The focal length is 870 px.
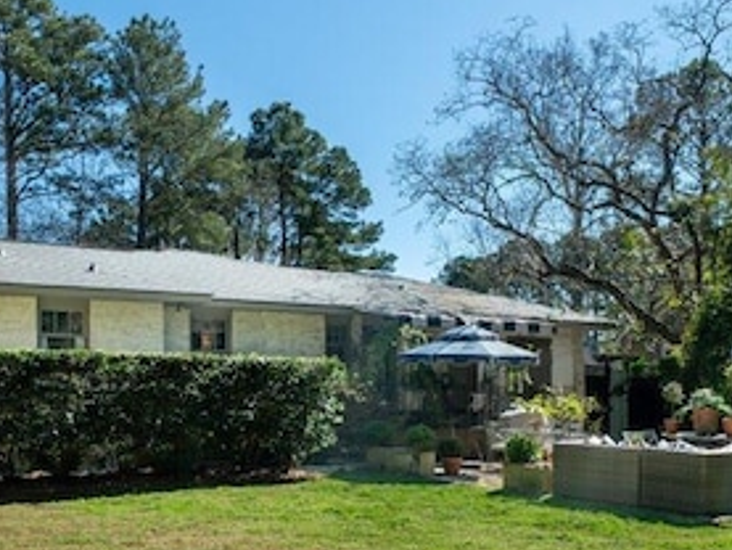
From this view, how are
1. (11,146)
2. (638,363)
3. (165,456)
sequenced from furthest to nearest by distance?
(11,146) → (638,363) → (165,456)

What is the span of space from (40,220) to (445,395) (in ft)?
62.4

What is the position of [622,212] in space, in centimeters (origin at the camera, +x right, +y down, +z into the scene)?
(676, -156, 2314)

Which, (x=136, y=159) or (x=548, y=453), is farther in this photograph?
(x=136, y=159)

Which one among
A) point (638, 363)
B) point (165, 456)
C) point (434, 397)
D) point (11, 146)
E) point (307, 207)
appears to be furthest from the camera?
point (307, 207)

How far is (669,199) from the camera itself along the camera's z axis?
22594 millimetres

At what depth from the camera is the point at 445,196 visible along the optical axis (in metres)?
23.7

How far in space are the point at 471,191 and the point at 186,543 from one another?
17.4m

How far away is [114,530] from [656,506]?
223 inches

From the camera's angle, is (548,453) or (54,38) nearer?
(548,453)

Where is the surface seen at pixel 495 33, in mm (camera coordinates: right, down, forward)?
(3278, -5993, 22823)

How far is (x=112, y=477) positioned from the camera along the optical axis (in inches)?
466

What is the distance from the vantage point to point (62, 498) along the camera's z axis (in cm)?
1036

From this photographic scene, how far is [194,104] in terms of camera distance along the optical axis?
1255 inches

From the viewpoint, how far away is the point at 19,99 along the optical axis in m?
29.0

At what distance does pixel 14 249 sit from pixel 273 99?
20.4 metres

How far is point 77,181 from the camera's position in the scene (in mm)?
30526

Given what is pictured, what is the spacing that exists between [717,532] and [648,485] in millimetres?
1580

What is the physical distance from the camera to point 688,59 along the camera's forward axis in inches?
884

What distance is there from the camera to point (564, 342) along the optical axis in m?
19.8

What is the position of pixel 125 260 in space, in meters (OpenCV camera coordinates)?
(-4.86, -0.24, 17.82)

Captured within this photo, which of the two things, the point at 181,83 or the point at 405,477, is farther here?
the point at 181,83

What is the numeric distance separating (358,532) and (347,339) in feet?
33.0
